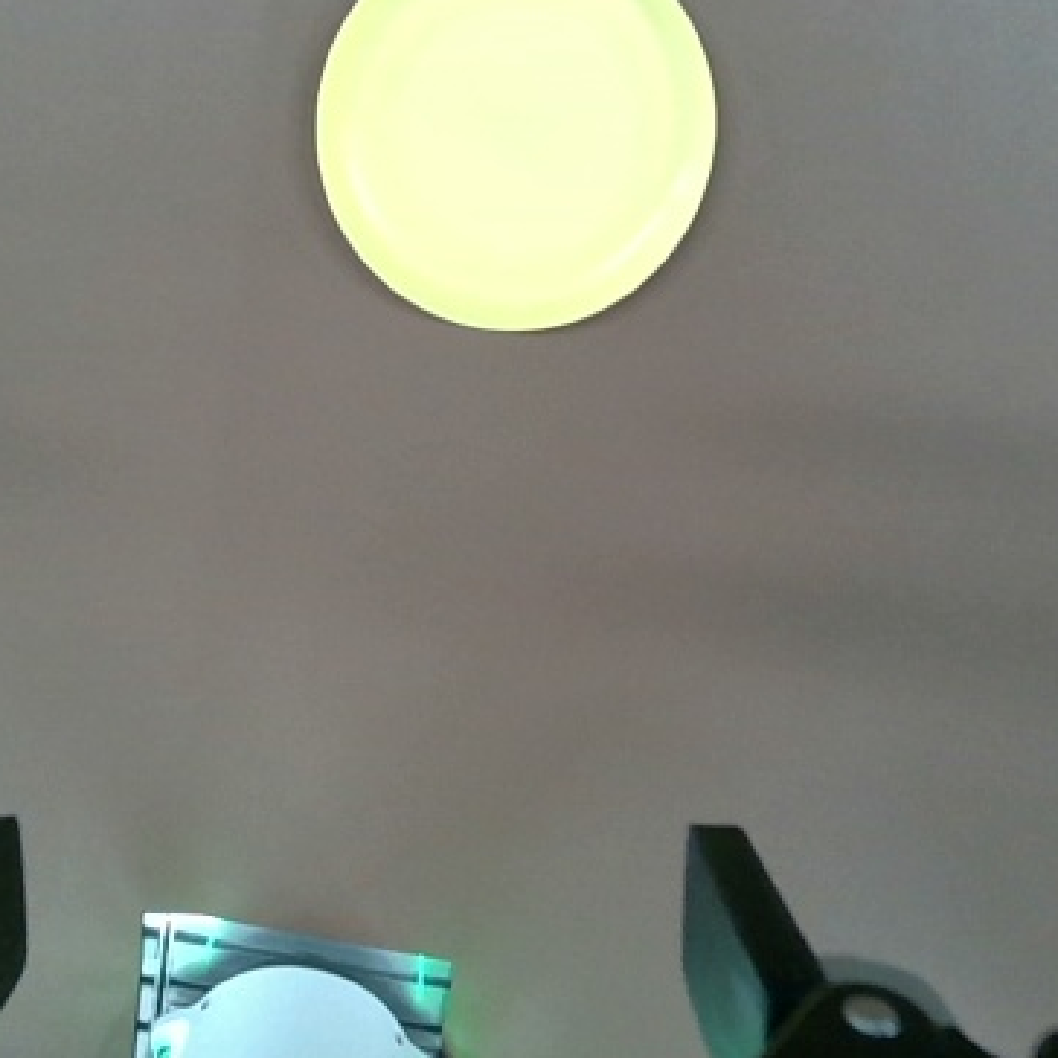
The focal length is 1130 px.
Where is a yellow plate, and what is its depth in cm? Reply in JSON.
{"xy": [513, 97], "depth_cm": 52.8}
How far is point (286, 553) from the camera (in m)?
0.612
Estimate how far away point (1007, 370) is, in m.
0.557
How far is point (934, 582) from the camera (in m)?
0.596
